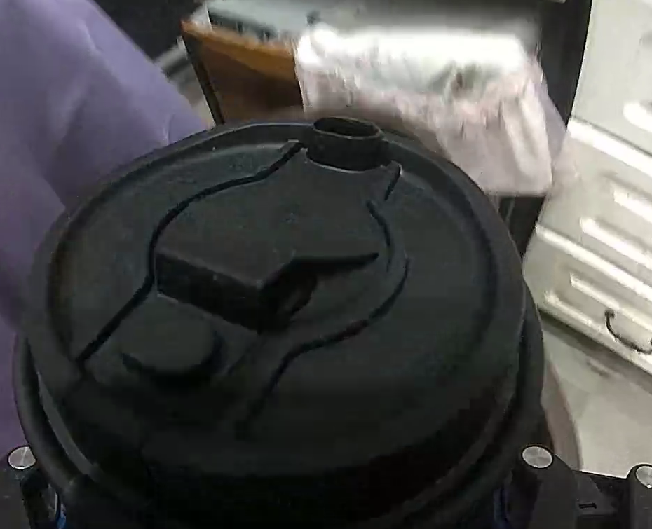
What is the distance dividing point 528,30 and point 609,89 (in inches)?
4.84

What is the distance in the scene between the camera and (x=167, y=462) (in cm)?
5.0

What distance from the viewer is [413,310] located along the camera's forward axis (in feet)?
0.23

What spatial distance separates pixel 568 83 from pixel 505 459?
45.8cm

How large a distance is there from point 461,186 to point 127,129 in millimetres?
239

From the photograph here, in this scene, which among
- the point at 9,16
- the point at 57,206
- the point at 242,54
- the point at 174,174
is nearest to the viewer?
the point at 174,174

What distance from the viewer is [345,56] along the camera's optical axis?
0.51 m

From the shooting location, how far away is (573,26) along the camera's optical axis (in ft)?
1.10

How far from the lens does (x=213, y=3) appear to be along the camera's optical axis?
0.73 metres

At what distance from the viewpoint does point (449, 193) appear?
0.296 feet

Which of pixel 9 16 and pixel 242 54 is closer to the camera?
pixel 9 16

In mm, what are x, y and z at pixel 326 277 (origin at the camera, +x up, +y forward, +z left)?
(-2, 72, 0)

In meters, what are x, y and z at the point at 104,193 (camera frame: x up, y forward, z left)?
(0.015, 0.083, 0.047)

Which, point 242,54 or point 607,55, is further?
point 242,54

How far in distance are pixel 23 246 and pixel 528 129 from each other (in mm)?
469

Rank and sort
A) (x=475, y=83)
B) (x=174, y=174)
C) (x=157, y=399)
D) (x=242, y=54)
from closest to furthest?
1. (x=157, y=399)
2. (x=174, y=174)
3. (x=475, y=83)
4. (x=242, y=54)

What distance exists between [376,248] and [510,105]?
42.6cm

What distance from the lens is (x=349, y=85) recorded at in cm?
53.7

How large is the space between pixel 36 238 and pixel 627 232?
582mm

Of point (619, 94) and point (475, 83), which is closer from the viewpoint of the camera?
point (619, 94)

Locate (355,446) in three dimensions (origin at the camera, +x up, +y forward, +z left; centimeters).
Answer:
(-2.4, 5.3, -0.4)

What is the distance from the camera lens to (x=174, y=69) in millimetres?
1307

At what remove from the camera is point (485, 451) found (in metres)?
0.07
